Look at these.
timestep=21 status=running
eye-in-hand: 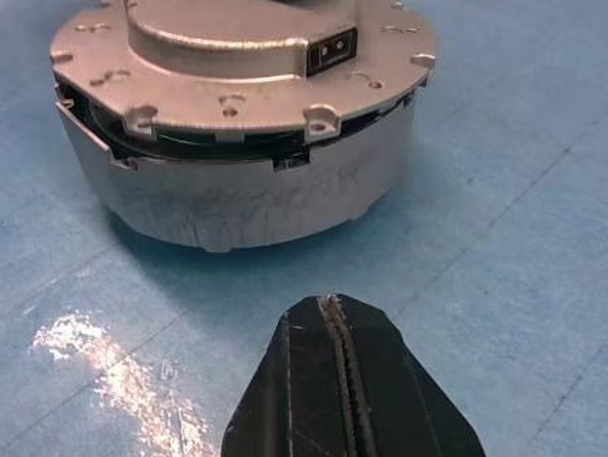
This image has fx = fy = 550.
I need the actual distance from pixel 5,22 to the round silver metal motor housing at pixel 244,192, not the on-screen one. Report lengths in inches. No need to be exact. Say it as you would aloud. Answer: Eight inches.
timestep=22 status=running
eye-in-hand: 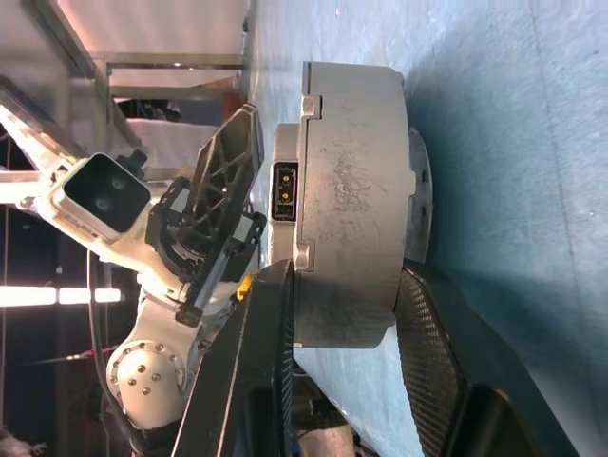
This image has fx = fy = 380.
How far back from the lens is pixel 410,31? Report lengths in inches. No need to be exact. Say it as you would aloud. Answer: Six inches.
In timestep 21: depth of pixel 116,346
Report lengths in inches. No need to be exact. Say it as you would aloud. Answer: Five inches.
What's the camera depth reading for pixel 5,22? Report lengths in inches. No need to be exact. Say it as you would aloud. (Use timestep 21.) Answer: Ten inches.
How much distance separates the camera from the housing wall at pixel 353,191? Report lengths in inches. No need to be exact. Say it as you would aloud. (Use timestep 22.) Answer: Three inches.
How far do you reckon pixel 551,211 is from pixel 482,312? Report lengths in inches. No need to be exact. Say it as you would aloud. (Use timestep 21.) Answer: Two inches.
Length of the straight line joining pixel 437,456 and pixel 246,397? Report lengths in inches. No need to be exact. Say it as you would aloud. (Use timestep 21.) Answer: One inch.
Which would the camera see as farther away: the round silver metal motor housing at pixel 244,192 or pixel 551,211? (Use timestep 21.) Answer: Pixel 551,211.
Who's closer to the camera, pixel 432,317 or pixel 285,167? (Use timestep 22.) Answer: Pixel 432,317.
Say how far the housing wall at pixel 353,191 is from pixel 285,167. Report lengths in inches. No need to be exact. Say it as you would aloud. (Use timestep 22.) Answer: One inch.
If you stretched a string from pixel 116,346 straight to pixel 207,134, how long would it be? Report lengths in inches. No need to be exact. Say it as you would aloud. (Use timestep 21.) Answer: Two inches.
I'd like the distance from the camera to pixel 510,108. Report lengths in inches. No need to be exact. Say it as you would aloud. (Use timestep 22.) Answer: Four inches.
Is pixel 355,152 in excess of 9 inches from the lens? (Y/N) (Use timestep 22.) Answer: N.
